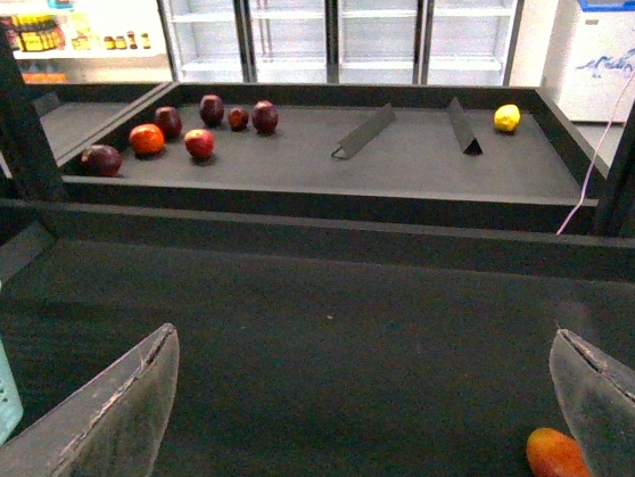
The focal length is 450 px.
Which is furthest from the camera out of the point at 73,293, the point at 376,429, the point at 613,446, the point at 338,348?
the point at 73,293

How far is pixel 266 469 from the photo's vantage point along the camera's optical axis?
0.499 m

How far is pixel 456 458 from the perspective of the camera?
502 mm

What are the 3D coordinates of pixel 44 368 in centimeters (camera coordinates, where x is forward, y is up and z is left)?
(63.0, -18.0, 37.8)

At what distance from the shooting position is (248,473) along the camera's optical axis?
19.58 inches

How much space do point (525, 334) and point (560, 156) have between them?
2.366 ft

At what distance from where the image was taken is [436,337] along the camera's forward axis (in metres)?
0.664

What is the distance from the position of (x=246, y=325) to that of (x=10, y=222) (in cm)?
56.1

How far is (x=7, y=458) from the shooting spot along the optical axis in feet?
0.202

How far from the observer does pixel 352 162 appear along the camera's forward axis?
1.195 metres

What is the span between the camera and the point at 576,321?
0.681m

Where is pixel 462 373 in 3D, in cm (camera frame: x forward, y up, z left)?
(60.4, -18.3, -19.6)

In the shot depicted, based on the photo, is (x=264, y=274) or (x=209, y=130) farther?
(x=209, y=130)

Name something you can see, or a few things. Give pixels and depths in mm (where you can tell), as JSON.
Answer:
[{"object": "red-orange apple", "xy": [557, 465]}, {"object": "yellow lemon", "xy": [508, 117], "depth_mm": 1315}]

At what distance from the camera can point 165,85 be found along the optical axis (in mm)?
1644

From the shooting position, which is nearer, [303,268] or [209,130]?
[303,268]

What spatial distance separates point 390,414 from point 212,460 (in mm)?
217

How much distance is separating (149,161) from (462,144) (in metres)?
0.863
